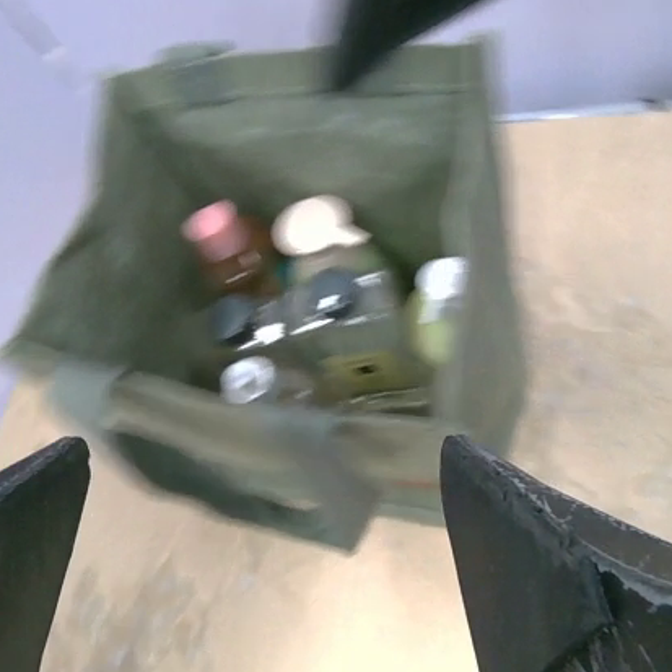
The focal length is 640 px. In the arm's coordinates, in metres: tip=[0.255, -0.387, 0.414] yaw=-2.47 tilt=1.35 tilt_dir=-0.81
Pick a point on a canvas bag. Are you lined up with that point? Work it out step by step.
Canvas bag: pixel (209, 126)
Spot straight below the gripper: (471, 614)
Gap right in the picture ~ -0.103 m
Gap up in the picture ~ 0.281 m
Picture right, in the arm's axes = (cos(yaw), sin(yaw)) = (cos(-2.47), sin(-2.47)) = (-0.783, -0.622)
Picture up, in the arm's axes = (-sin(yaw), cos(yaw)) = (0.622, -0.783)
Move = gap right * picture right + gap up * picture up = -0.103 * (-0.783, -0.622) + 0.281 * (0.622, -0.783) = (0.255, -0.156) m
Goal = tip + move = (0.255, -0.387) + (0.255, -0.156) = (0.510, -0.543) m
Distance to move = sqrt(0.255**2 + (-0.156)**2) = 0.299 m
Lined up (within 0.02 m)? 0.299 >= 0.02, so no
